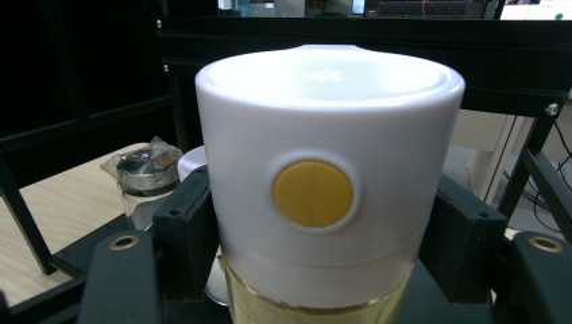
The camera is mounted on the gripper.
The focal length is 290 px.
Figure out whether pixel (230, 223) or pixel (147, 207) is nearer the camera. pixel (230, 223)
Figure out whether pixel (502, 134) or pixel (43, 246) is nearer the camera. pixel (43, 246)
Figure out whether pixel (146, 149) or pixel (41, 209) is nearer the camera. pixel (146, 149)
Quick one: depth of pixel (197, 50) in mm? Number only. 333
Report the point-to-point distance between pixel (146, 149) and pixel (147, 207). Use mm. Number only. 54
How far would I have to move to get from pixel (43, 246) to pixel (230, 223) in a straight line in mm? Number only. 316
